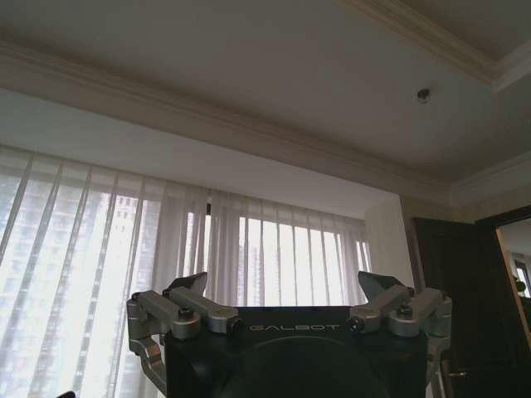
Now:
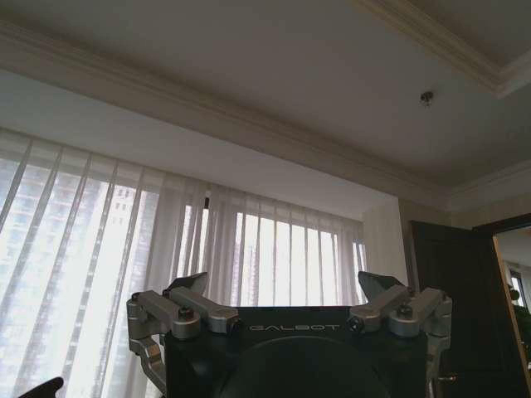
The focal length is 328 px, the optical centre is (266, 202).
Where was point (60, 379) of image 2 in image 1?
[72, 393]
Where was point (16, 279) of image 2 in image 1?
[23, 291]
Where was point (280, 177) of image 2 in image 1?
[280, 180]
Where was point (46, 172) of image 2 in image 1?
[48, 185]
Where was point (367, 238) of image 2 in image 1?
[370, 236]
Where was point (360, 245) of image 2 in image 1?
[363, 243]
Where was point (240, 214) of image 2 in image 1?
[242, 218]
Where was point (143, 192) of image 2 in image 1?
[145, 201]
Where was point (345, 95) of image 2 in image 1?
[342, 96]
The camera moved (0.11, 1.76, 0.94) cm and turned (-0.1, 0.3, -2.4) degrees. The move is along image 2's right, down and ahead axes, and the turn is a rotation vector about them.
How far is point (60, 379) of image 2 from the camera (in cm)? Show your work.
Match in image 1: (72, 393)
Lens distortion: small
Corrected for the turn = (72, 393) rotated by (0.1, -0.3, 2.4) degrees = (62, 384)
Disparity in y = 384 - 379 = 5 px, too small to triangulate
Estimated depth: about 147.2 cm
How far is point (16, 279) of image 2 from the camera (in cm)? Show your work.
Match in image 1: (23, 291)
Lens distortion: small
Corrected for the turn = (23, 291) rotated by (0.1, -0.3, 2.4) degrees = (17, 280)
Disparity in x = 17 - 16 = 1 px, too small to triangulate
Estimated depth: about 196.8 cm
